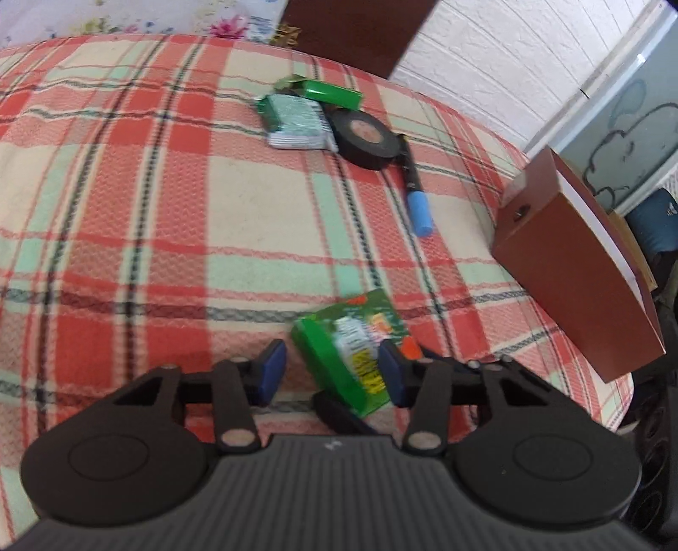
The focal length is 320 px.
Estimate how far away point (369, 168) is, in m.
0.285
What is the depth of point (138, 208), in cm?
16.4
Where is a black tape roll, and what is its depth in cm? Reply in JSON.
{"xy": [365, 142], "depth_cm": 27.7}
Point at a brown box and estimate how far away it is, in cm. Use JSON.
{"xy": [556, 242], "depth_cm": 25.1}
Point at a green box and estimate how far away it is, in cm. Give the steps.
Pixel: (337, 339)
Endpoints: (331, 306), (388, 399)
Size in the image = √((388 − 331)² + (399 − 306)²) = 109 px
Actual size ≈ 5.8 cm
Distance from the camera = focal length × actual size / size in the image = 320 × 5.8 / 109 = 17.0 cm
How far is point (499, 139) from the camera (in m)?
0.536
